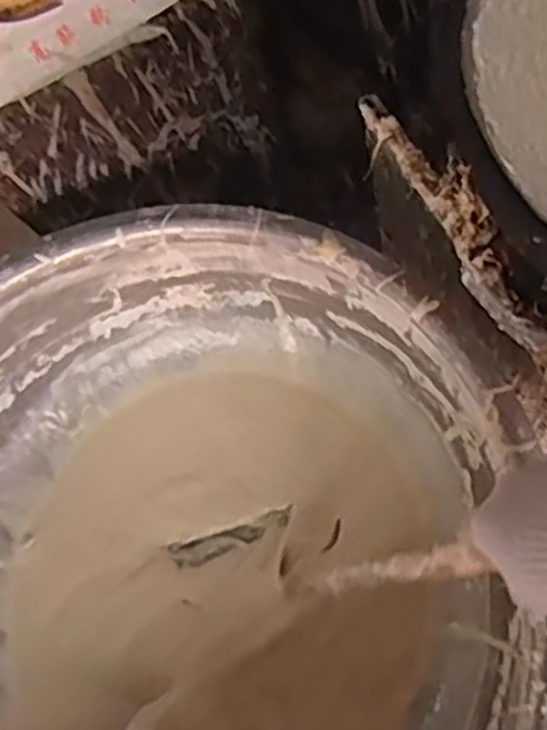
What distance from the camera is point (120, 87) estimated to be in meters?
1.051

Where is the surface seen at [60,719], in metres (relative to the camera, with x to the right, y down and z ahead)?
(-0.171, 0.287, 0.786)

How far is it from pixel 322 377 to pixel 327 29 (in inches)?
24.34

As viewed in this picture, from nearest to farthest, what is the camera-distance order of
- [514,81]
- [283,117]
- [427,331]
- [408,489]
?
[514,81]
[427,331]
[408,489]
[283,117]

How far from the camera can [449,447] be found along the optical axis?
0.741 m

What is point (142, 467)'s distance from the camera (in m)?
0.832

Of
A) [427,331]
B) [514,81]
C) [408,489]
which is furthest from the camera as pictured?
[408,489]

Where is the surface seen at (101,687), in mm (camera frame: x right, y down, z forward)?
(-140, 267, 789)

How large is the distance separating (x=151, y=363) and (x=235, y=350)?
0.084m

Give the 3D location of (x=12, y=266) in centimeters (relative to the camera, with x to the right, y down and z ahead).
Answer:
(-21.4, -8.6, 70.9)

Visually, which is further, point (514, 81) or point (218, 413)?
point (218, 413)

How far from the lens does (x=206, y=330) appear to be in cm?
83.3

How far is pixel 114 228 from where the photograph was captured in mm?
698

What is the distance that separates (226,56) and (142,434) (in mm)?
531

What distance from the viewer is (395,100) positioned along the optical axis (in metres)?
1.227

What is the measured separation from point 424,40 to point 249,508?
2.252 ft

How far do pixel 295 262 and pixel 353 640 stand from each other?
1.108 ft

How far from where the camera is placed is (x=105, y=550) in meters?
0.823

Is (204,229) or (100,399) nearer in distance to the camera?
(204,229)

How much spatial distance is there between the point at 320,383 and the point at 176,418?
0.471 ft

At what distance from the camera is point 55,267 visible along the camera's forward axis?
712 mm

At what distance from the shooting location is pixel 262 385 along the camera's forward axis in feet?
2.721
